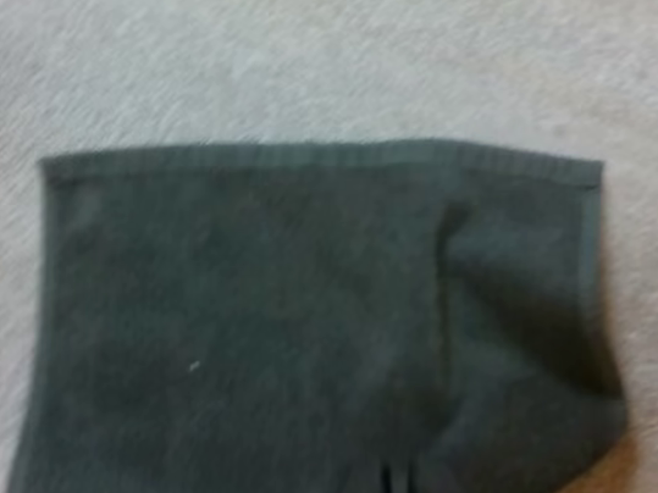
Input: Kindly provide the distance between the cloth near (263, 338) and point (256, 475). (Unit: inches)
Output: 2.1 inches.
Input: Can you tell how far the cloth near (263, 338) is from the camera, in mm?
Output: 305 millimetres.
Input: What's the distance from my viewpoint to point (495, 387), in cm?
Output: 29.0 centimetres.
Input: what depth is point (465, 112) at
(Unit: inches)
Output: 12.1 inches.
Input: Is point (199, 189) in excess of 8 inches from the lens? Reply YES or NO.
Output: YES.
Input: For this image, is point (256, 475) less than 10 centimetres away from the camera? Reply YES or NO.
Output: NO.
